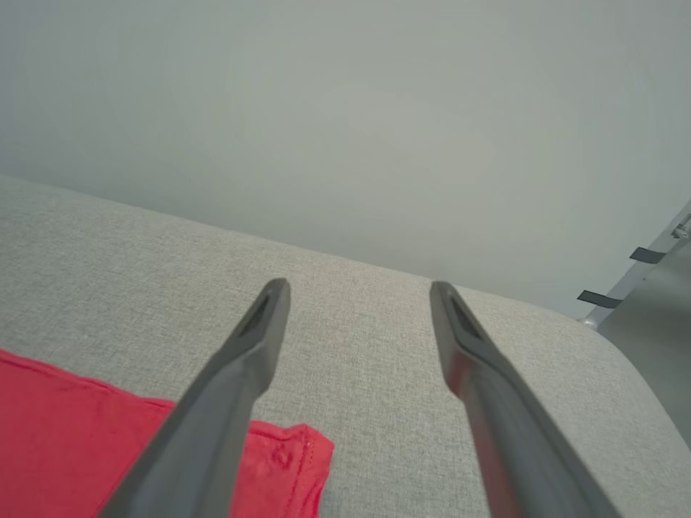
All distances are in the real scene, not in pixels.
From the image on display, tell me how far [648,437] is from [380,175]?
1.274 feet

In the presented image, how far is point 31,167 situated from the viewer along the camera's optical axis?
592 millimetres

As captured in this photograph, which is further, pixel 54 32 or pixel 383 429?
pixel 54 32

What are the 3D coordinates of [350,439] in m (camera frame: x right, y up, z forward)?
(0.003, -0.105, 0.206)

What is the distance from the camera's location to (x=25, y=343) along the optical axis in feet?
0.672

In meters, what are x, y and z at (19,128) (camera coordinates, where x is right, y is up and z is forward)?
(-0.525, 0.211, 0.550)

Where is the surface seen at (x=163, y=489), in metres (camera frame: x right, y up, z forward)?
(-0.028, -0.036, 0.054)

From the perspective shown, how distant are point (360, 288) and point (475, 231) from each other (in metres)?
0.265

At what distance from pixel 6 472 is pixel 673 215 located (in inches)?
26.63

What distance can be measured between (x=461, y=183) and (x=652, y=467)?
0.350 meters

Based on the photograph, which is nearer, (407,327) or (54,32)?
(407,327)

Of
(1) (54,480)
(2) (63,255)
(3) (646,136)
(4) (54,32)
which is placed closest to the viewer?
(1) (54,480)

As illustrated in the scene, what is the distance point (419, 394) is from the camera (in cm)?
24.2

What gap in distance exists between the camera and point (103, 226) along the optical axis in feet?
1.039

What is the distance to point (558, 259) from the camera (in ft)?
1.701

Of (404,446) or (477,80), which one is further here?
(477,80)

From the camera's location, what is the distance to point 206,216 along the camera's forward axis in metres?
0.582

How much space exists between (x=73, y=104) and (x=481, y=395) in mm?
664

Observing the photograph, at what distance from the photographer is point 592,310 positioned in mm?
562

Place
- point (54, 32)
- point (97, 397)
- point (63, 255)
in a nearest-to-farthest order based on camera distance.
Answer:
1. point (97, 397)
2. point (63, 255)
3. point (54, 32)

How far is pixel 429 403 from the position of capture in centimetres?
23.8

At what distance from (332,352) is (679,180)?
1.602ft

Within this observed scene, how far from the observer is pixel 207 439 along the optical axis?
6.5 cm
